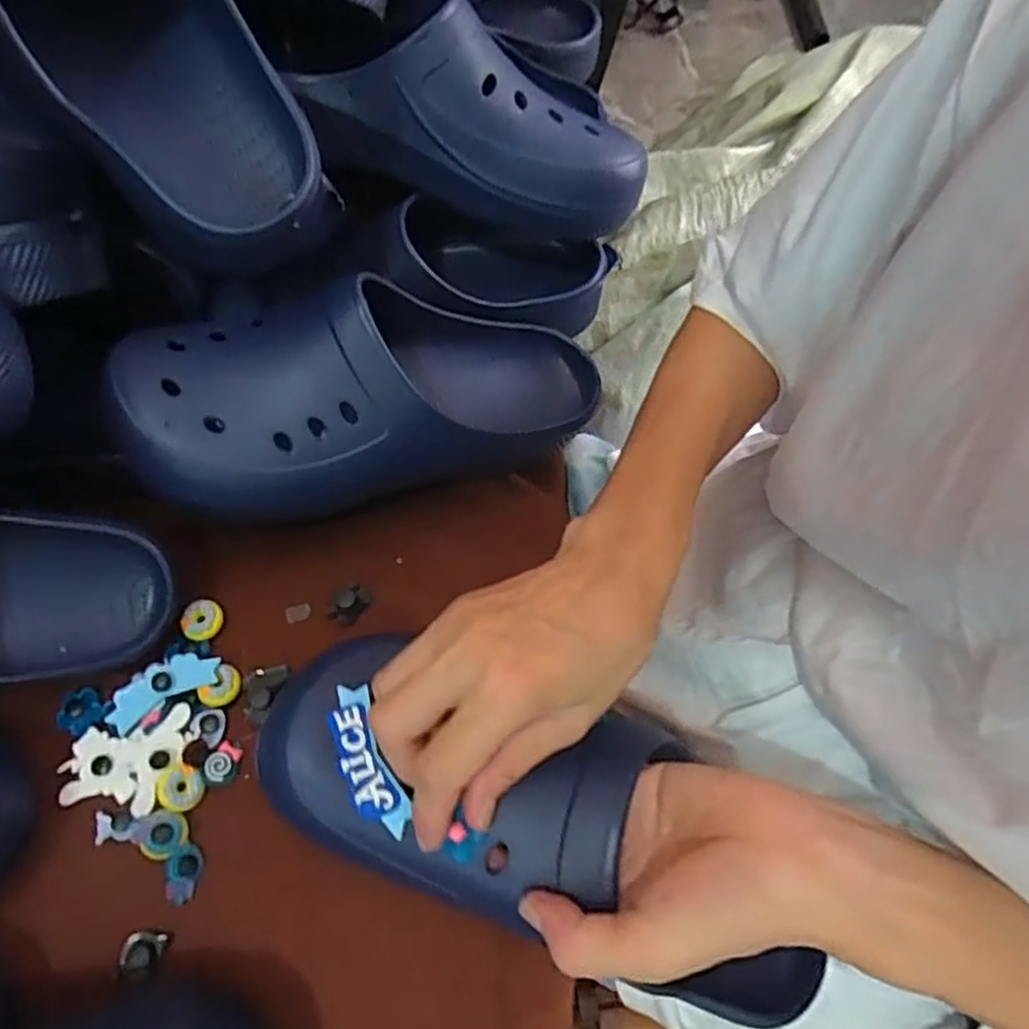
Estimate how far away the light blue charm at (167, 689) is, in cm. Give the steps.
Opposite edges: (103, 718), (222, 664)
True span ≈ 7.1 cm
Span in the image = √((222 − 103)² + (718 − 664)²) = 131 px
Focal length ≈ 710 px
Depth = focal length × true span ÷ span in the image = 710 × 7.1 ÷ 131 = 38.5 cm
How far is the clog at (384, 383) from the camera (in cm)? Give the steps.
Opposite edges: (123, 456), (577, 344)
True span ≈ 27.1 cm
Span in the image = √((577 − 123)² + (456 − 344)²) = 468 px
Depth = focal length × true span ÷ span in the image = 710 × 27.1 ÷ 468 = 41.1 cm
